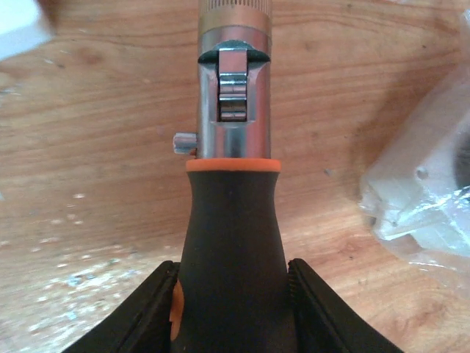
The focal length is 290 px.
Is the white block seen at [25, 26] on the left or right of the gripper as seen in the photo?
left
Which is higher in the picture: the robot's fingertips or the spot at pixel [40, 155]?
the spot at pixel [40, 155]
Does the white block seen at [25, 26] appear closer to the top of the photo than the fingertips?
yes
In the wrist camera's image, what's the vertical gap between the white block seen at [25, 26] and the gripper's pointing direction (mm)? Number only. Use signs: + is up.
75
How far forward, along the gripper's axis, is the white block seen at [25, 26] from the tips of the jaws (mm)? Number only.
46
